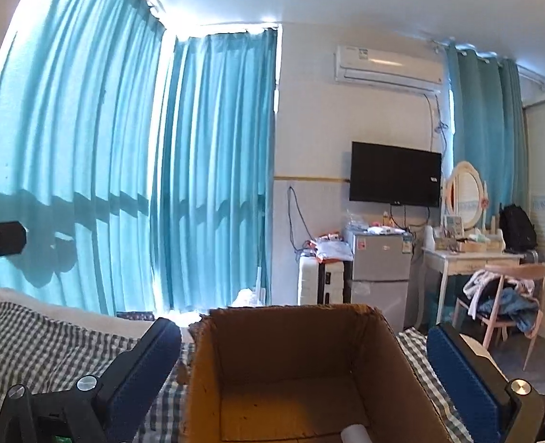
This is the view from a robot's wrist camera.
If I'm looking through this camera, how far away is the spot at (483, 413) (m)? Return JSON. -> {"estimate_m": 0.06}
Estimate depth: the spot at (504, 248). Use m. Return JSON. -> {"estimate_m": 1.86}
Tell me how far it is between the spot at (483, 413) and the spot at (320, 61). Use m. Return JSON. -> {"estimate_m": 2.47}
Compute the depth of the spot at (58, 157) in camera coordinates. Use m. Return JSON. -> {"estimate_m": 1.09}
